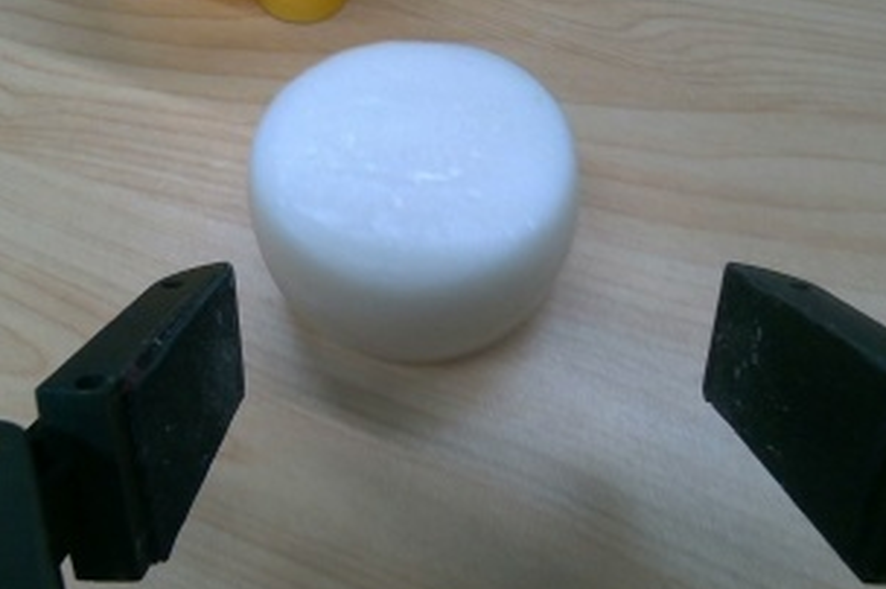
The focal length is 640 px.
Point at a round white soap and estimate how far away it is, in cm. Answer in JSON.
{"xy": [415, 161], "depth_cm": 11.6}
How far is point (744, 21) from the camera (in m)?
0.190
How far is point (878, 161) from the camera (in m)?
0.163
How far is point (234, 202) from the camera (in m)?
0.158
